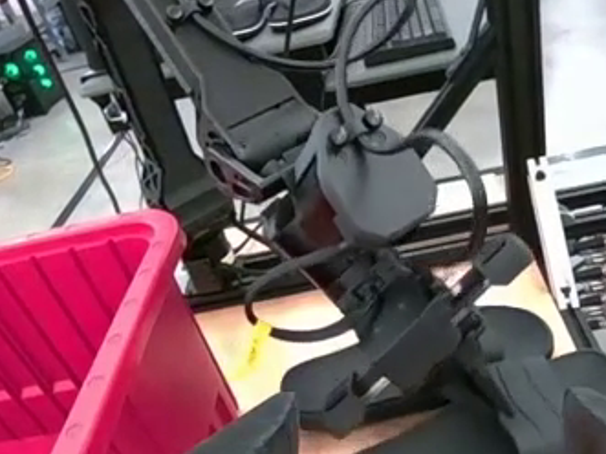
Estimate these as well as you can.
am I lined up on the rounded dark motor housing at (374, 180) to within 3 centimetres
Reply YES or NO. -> YES
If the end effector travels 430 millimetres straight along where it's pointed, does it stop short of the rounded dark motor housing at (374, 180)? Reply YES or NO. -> NO
